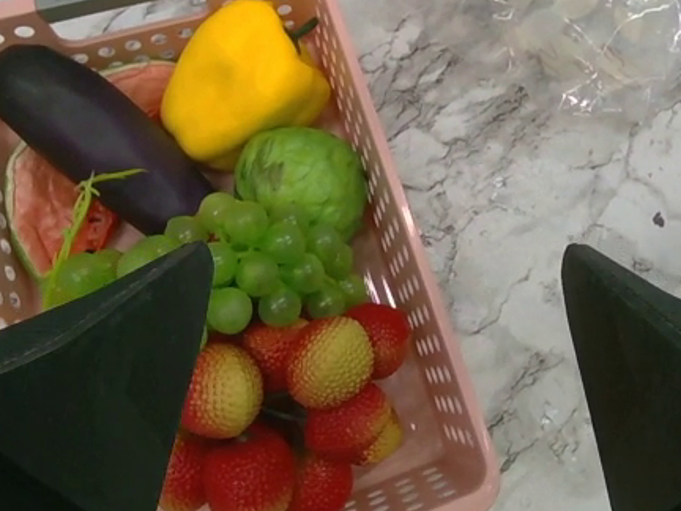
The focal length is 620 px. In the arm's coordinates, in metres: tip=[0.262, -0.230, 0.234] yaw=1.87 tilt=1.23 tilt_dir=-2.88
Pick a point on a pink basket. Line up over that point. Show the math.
Pink basket: pixel (424, 330)
Where the gripper would land: (364, 323)
Gap right in the picture ≈ 0.031 m
Gap up in the picture ≈ 0.002 m
Picture right, in the arm's axes = (cos(yaw), sin(yaw)) = (cos(1.87), sin(1.87)) = (-0.295, 0.956)
Picture up, in the arm's axes = (-sin(yaw), cos(yaw)) = (-0.956, -0.295)
Move = gap right × picture right + gap up × picture up = 0.031 × (-0.295, 0.956) + 0.002 × (-0.956, -0.295) = (-0.011, 0.029) m
Goal = tip + move = (0.262, -0.230) + (-0.011, 0.029) = (0.251, -0.201) m
Length of the move = √((-0.011)² + 0.029²) = 0.031 m
Lined up before moving (within 0.02 m)? 0.031 ≥ 0.02, so no
